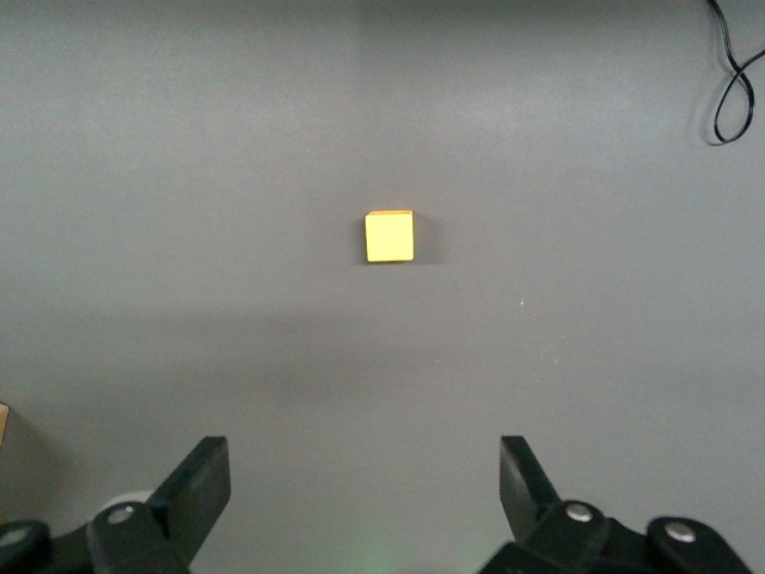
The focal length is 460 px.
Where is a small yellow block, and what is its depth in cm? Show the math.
Pixel: (389, 227)
Edge pixels: (389, 211), (389, 261)
Size in the image = 261 - 211 = 50 px
Physical size ≈ 5.4 cm
Distance from the camera = focal length * physical size / size in the image = 460 * 5.4 / 50 = 49.7 cm
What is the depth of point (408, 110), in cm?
51.6
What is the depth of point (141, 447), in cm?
63.3
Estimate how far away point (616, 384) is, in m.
0.578
